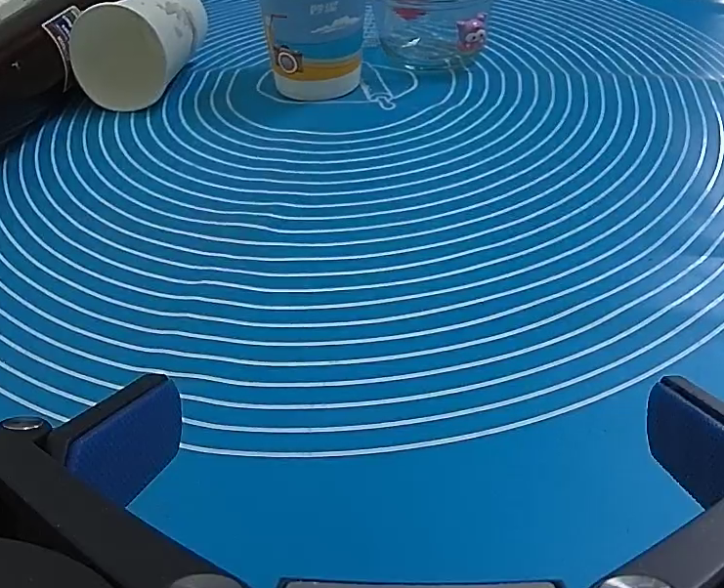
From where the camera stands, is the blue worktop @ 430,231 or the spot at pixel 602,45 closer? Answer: blue worktop @ 430,231
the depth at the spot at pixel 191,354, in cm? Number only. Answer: 25.7
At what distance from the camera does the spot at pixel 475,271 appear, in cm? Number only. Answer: 28.2
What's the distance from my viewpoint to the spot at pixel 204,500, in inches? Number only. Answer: 8.2
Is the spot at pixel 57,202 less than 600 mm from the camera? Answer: Yes
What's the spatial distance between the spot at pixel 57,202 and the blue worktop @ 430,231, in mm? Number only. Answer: 186
